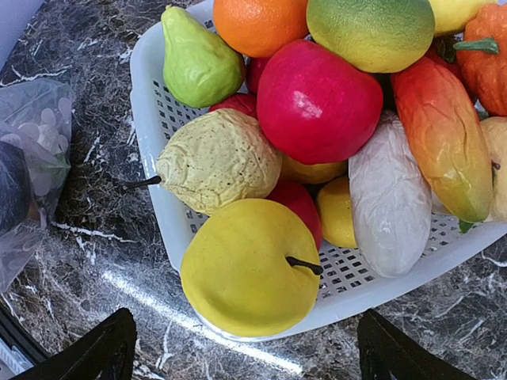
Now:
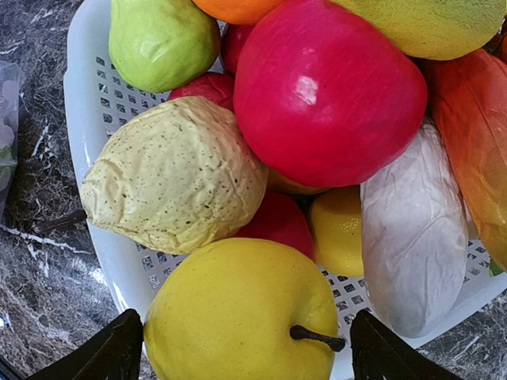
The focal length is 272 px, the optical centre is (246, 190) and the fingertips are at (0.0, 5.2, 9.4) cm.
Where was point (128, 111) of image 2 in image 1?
[177, 121]
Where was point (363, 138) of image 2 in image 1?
[333, 123]
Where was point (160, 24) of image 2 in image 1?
[203, 58]
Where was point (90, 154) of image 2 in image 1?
[154, 148]
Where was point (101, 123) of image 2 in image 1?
[160, 128]
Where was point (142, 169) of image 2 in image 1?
[199, 150]
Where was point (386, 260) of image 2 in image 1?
[365, 213]
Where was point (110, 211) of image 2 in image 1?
[178, 175]
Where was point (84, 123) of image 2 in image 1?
[148, 127]
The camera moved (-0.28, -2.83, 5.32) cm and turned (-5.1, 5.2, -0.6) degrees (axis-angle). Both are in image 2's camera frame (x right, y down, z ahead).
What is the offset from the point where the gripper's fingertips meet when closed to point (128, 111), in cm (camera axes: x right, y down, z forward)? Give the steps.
Same point in image 1: (177, 121)
Lens distortion: too large to triangulate
Estimated depth ≈ 14.8 cm
Right of the camera ≈ -7.0 cm
Down from the camera ≈ -4.8 cm
Offset = (right, down, depth) - fingertips = (-7.0, -4.8, 14.8) - (0.0, 5.2, 9.4) = (-7.0, -10.0, 5.4) cm
Between the fingers? no
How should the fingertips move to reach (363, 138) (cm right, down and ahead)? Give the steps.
Same point in image 1: (333, 123)
Lens distortion: large, but it mostly cancels out here
Corrected for the turn = (333, 123) rotated by (5.1, -5.2, 0.6) degrees = (309, 99)
Disparity in x = 309 - 363 = -54 px
Pixels from centre = 309 - 246 = 63 px
Depth = (focal length × move right - pixels from centre × move ahead) / disparity = (272 × (-0.28) - 63 × 5.32) / (-54) = (-76.16 - 335.16) / (-54) = -411.32 / (-54) = 7.6 cm
Right of the camera ≈ 3.5 cm
Down from the camera ≈ -1.6 cm
Offset = (right, down, depth) - fingertips = (3.5, -1.6, 7.6) - (0.0, 5.2, 9.4) = (3.5, -6.8, -1.8) cm
Between the fingers? no
